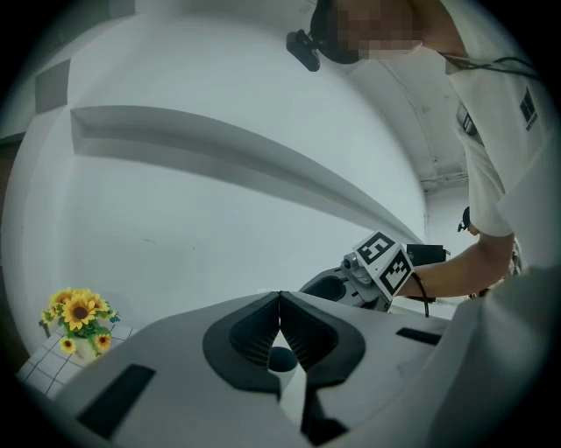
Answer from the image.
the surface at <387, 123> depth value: 107.2 centimetres
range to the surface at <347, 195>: 75.5 centimetres
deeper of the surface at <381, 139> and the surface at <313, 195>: the surface at <381, 139>
